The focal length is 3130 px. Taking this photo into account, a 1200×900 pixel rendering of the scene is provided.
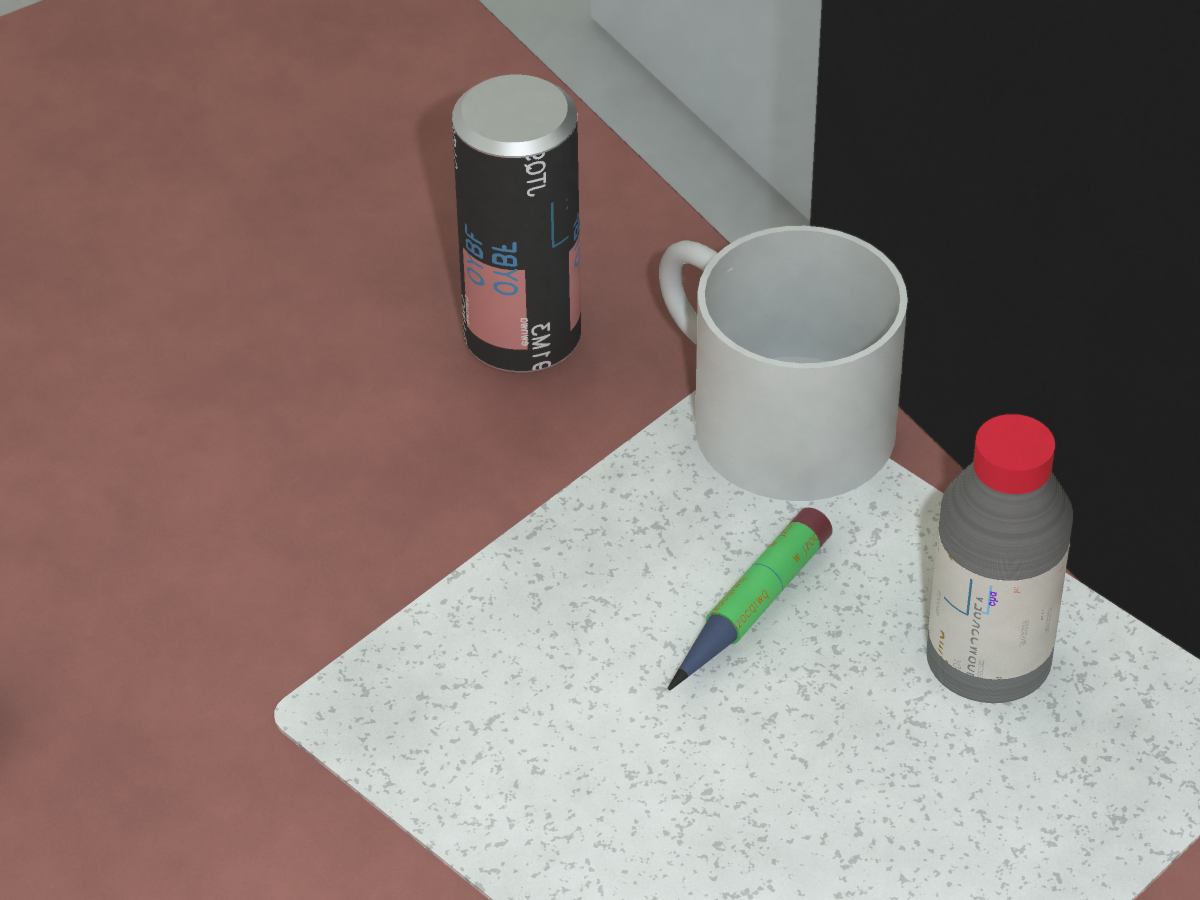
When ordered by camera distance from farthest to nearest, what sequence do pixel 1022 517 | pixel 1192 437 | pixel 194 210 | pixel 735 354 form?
pixel 1192 437 > pixel 194 210 > pixel 735 354 > pixel 1022 517

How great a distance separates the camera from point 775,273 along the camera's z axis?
1362 mm

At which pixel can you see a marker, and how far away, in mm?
(757, 589), 1287 mm

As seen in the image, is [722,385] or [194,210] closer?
[722,385]

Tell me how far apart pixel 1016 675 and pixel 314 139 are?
0.469m

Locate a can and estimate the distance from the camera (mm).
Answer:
[518,222], 1333 mm

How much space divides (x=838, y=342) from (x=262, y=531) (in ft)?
0.877

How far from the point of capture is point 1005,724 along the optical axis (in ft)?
4.122

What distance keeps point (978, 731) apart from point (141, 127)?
0.534 m

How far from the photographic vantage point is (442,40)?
156.9 centimetres

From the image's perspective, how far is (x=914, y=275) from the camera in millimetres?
2002

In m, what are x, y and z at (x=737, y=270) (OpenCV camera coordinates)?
(0.059, -0.077, 1.350)

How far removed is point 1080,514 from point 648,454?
64.7cm

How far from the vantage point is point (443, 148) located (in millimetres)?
1511

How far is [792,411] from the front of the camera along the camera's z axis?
130.5 cm

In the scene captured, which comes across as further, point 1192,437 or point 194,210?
point 1192,437

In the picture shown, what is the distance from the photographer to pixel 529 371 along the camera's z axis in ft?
4.583

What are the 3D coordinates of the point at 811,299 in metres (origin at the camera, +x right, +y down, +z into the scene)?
(0.093, -0.066, 1.374)

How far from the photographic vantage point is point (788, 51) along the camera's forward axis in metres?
2.692
